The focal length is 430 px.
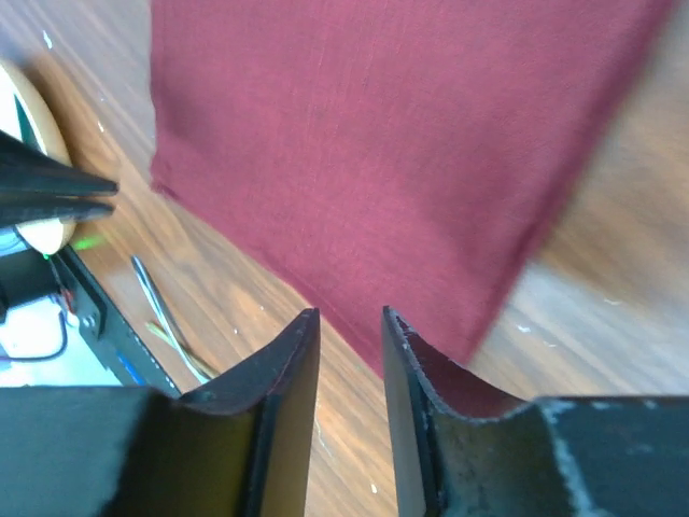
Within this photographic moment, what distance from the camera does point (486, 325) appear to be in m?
0.193

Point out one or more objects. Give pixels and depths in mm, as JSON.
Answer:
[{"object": "maroon napkin", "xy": [366, 151], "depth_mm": 198}]

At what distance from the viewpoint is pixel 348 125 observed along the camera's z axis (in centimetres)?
19.9

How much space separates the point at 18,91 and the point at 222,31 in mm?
255

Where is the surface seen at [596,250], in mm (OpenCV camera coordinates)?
(91, -6, 157)

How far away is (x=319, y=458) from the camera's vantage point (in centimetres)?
32.0

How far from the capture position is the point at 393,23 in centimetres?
17.0

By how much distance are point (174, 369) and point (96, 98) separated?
256 mm

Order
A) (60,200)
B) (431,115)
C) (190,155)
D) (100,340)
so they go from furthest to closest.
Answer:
(100,340)
(190,155)
(60,200)
(431,115)

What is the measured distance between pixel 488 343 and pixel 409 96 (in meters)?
0.116

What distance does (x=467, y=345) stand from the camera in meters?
0.202

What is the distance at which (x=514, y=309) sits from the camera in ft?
0.605

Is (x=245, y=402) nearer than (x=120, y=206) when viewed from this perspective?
Yes

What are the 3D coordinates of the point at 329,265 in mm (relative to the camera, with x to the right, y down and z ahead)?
(-13, 0, 239)

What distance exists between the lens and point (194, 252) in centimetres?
32.6

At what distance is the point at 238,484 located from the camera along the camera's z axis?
2.24 inches

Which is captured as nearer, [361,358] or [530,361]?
[530,361]

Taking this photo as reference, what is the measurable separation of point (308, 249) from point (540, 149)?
0.135 metres
